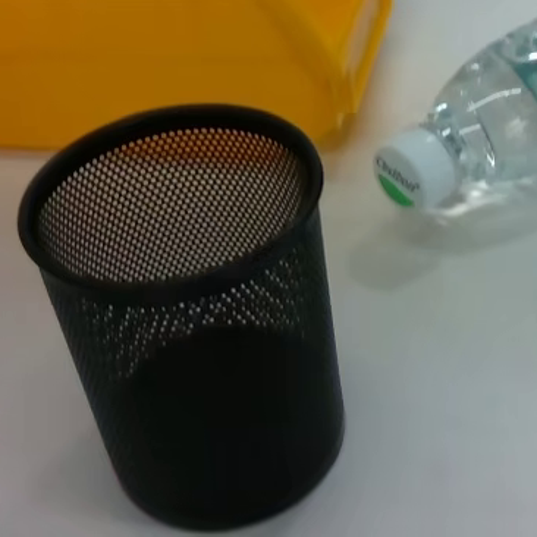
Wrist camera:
Does the white cap at (417, 172) surpass 1.5cm in width? Return a boolean. -> true
depth from camera for the white cap at (417, 172)
Give it in centimetres. Reply in plain English. -> The distance between the lens and the white cap at (417, 172) is 33.7cm.
